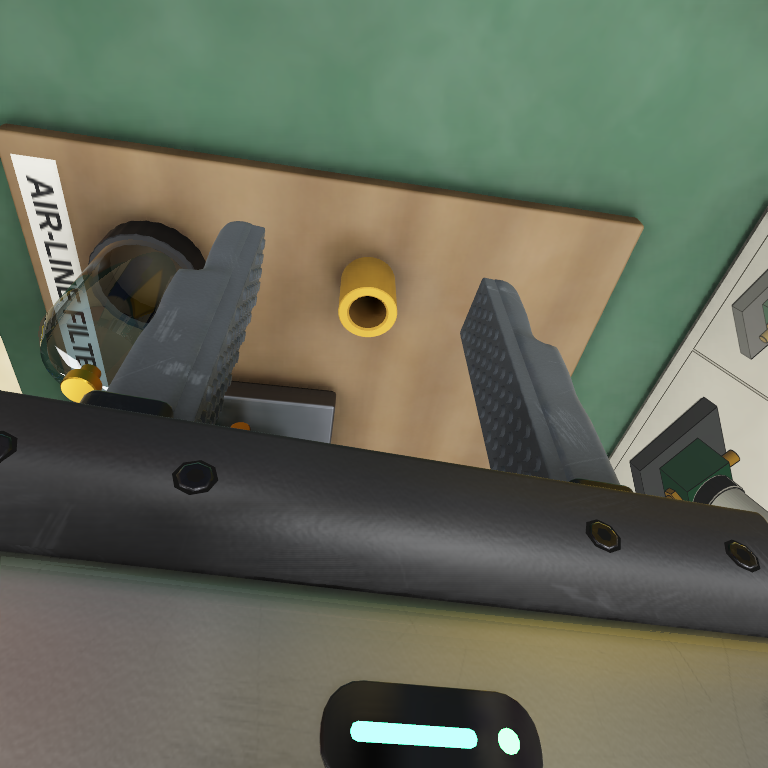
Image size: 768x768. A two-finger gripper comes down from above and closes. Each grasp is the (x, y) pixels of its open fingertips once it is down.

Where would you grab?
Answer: [[319, 287], [415, 289]]

